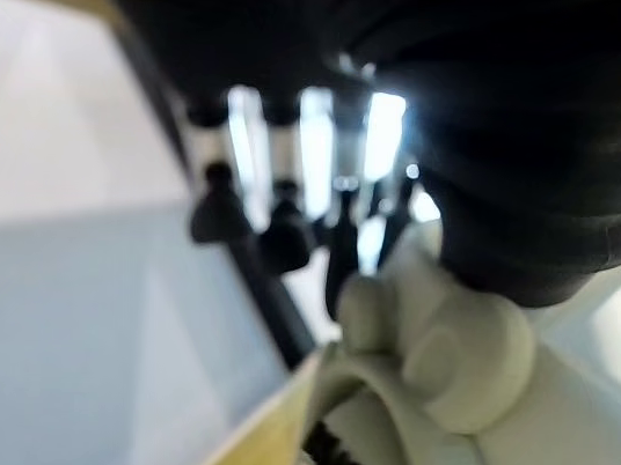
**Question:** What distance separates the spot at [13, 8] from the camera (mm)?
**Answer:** 234 millimeters

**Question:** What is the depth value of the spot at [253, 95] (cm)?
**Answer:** 8 centimeters

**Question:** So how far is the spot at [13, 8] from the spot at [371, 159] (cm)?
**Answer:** 26 centimeters

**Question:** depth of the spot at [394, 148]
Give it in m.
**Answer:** 0.10 meters

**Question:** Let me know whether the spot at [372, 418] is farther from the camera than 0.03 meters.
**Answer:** Yes

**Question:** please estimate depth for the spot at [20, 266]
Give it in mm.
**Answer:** 187 millimeters

